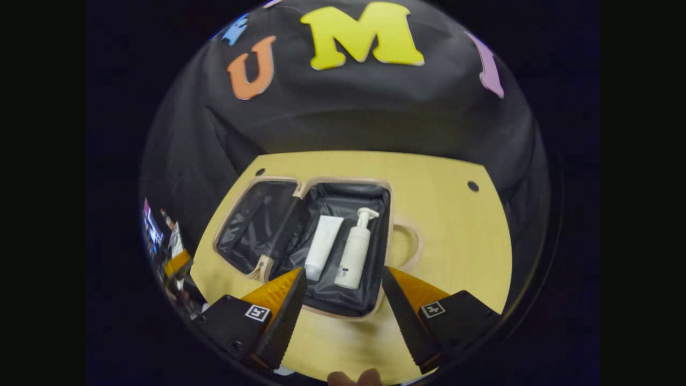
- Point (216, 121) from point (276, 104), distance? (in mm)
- Estimated: 262 mm.
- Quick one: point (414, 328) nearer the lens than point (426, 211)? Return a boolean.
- true
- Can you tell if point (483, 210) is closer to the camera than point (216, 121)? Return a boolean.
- true
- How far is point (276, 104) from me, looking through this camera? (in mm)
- It's roughly 502 mm from the lens.
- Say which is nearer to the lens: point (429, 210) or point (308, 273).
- Point (308, 273) sits closer.
